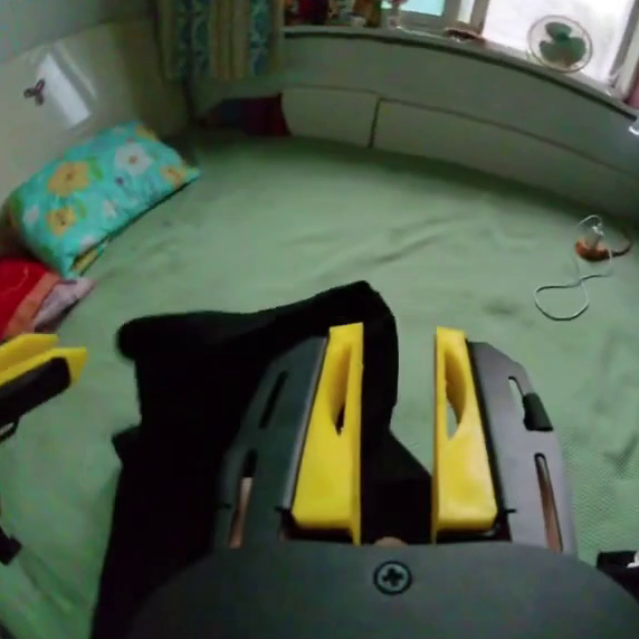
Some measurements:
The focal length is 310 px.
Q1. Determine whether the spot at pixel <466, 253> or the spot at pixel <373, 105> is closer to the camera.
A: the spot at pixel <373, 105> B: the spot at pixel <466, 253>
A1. B

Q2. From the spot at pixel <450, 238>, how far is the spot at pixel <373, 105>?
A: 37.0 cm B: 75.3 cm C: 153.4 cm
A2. B

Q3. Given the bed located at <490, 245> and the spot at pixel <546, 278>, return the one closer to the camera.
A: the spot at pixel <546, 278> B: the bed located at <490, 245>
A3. A

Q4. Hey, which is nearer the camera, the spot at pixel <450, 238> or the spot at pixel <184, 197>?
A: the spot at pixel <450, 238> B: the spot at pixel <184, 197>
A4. A

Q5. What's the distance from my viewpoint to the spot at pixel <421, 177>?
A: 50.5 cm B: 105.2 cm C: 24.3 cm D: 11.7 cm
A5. B

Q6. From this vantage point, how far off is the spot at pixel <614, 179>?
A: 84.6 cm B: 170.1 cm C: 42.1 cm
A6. A

